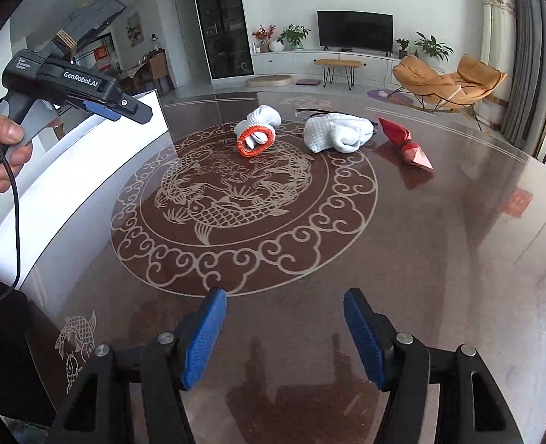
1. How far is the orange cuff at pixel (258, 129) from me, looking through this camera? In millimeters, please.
about 273 mm
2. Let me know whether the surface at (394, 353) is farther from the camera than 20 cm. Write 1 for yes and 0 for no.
0
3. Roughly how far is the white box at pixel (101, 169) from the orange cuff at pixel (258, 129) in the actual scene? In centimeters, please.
about 30.8 cm
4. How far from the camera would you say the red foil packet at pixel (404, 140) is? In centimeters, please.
about 25.7 cm
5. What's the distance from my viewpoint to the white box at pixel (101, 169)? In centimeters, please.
about 33.8 cm
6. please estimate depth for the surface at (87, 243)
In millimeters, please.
about 236 mm
